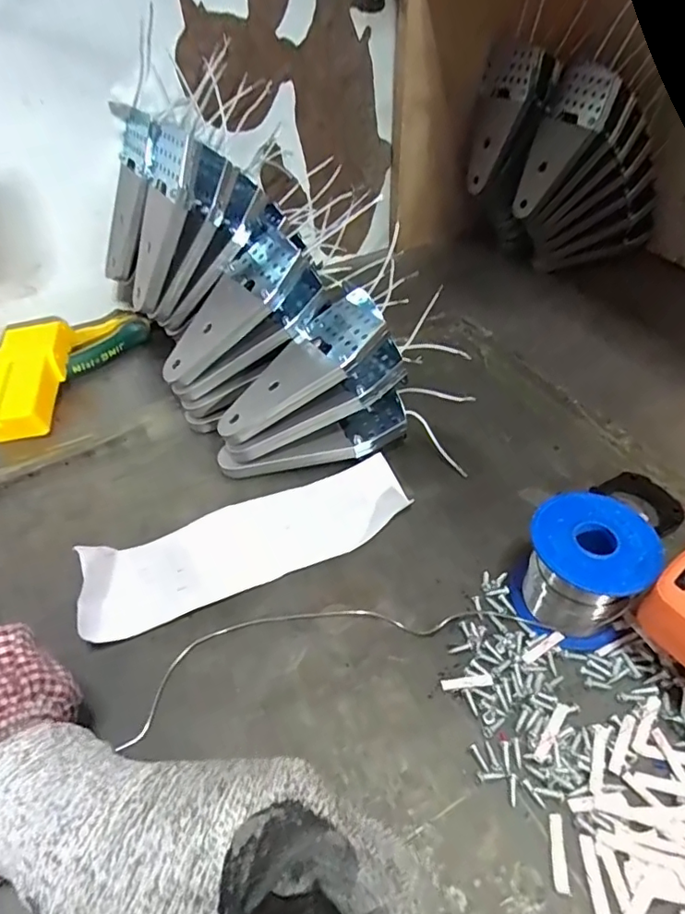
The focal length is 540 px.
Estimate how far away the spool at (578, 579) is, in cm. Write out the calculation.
Endpoints: (624, 503), (540, 628)
Actual size ≈ 8.3 cm
Size in pixels = √((624 − 540)² + (628 − 503)²) = 151 px
Distance = focal length × actual size ÷ size in pixels = 540 × 8.3 ÷ 151 = 29.7 cm
